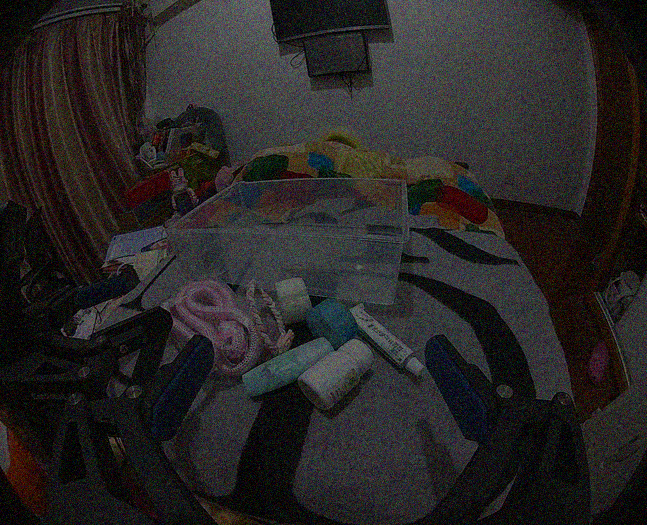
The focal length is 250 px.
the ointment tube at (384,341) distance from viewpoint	17.4 centimetres
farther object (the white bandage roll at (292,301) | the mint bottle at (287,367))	the white bandage roll
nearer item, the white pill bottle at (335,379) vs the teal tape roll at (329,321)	the white pill bottle
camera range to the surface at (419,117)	132.3 centimetres
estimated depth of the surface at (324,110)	144.6 centimetres
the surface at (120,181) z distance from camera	132.2 centimetres
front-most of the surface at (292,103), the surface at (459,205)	the surface at (459,205)
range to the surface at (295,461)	11.8 centimetres
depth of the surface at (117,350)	8.9 centimetres
